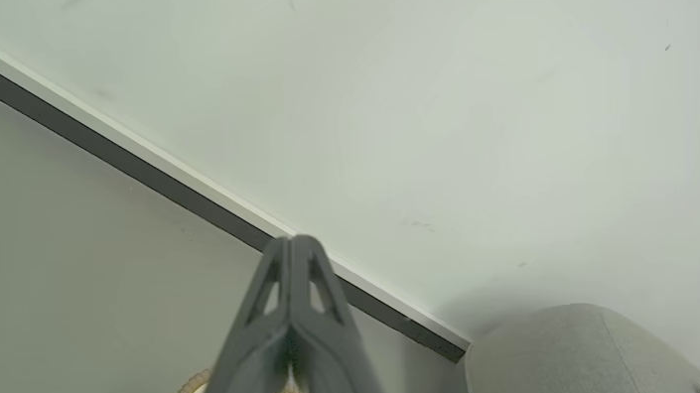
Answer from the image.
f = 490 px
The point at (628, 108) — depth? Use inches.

26.9

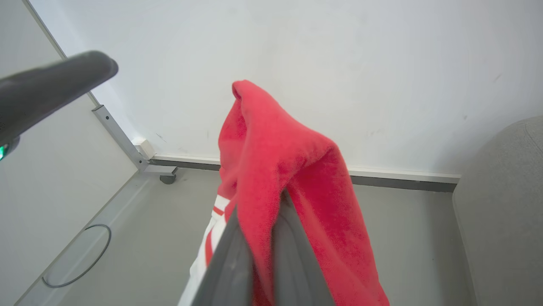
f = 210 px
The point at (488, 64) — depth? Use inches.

15.3

